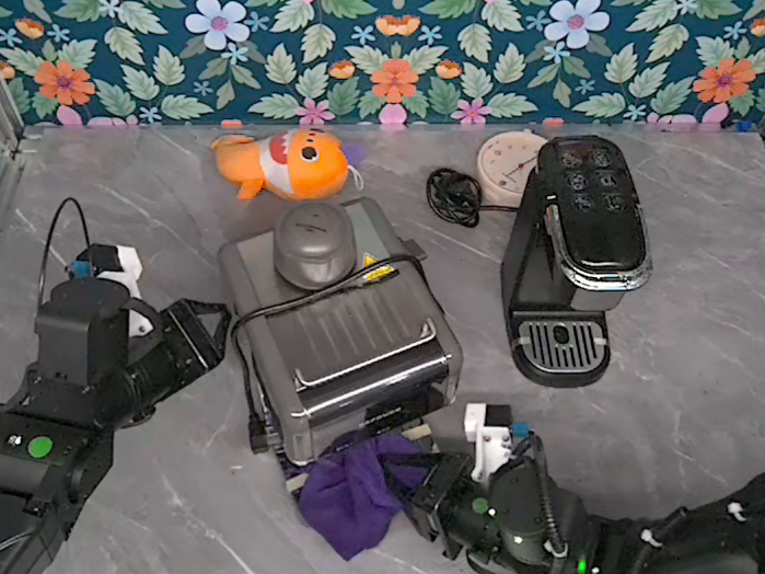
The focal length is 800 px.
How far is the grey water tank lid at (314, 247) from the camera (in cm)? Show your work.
Endpoints: (314, 201), (314, 293)
Actual size ~ 8.3 cm
Size in the image = 293 - 201 = 92 px
Distance from the camera = focal length * actual size / size in the image = 800 * 8.3 / 92 = 72.2 cm
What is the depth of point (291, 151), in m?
1.073
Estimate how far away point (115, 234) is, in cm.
111.3
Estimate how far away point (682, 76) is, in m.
1.198
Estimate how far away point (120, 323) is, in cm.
59.1
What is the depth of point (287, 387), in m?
0.671
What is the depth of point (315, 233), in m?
0.701
